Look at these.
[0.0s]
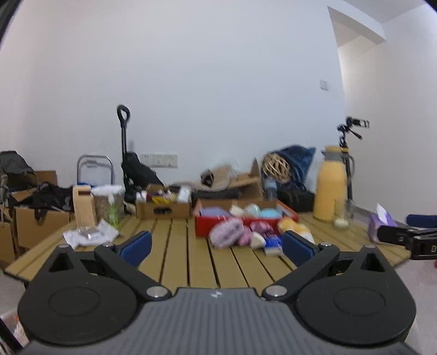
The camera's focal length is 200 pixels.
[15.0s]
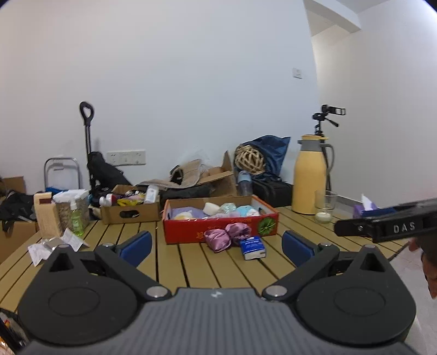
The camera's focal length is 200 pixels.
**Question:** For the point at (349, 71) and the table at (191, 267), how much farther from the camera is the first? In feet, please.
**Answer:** 5.1 ft.

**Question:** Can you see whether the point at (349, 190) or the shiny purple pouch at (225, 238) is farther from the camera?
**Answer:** The point at (349, 190).

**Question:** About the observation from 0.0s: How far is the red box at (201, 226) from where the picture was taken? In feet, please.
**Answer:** 2.0 ft.

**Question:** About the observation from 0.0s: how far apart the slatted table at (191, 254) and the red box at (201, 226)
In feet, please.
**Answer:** 0.4 ft.

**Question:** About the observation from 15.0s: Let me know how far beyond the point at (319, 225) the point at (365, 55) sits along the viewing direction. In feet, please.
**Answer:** 3.4 ft.

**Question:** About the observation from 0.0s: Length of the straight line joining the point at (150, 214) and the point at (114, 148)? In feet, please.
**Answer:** 2.5 ft.

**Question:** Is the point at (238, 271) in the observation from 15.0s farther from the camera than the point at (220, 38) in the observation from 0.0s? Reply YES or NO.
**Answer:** NO.

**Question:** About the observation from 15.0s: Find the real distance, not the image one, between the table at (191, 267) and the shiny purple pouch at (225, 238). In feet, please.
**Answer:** 0.4 ft.

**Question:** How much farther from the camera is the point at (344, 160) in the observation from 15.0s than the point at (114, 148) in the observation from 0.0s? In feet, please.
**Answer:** 3.3 ft.

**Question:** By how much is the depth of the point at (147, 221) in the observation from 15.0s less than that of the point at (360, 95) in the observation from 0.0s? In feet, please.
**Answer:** 4.8 ft.

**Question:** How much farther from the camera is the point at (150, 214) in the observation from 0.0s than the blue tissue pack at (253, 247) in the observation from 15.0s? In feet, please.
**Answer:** 1.0 ft.

